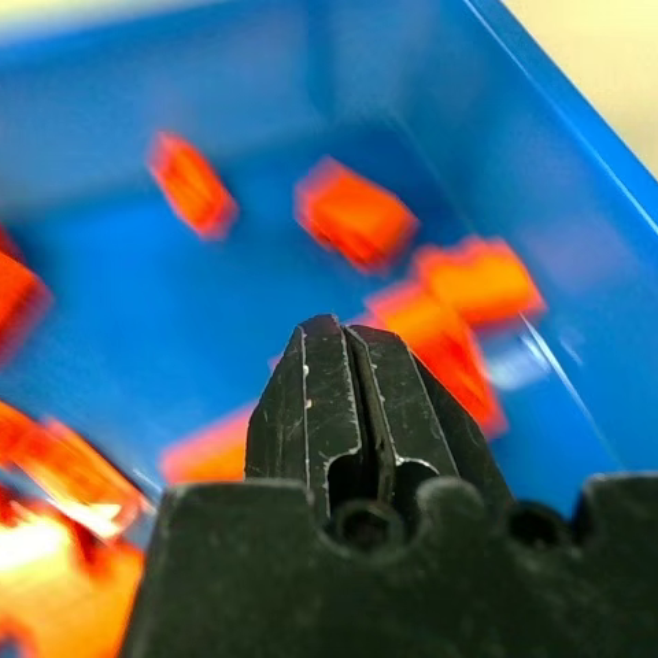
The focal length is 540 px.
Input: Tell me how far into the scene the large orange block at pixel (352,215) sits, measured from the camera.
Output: 17.6 cm
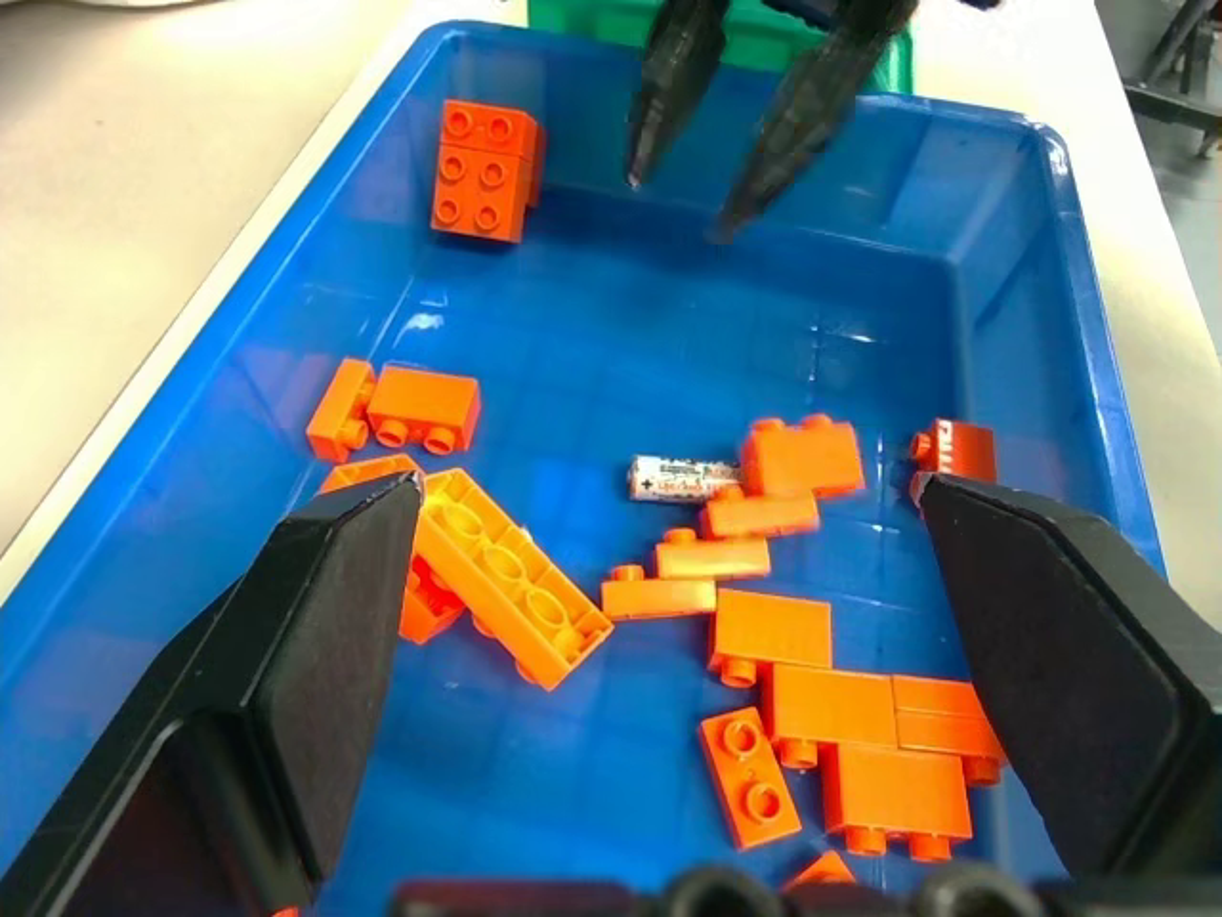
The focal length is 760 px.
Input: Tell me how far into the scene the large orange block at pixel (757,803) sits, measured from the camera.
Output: 17.2 cm
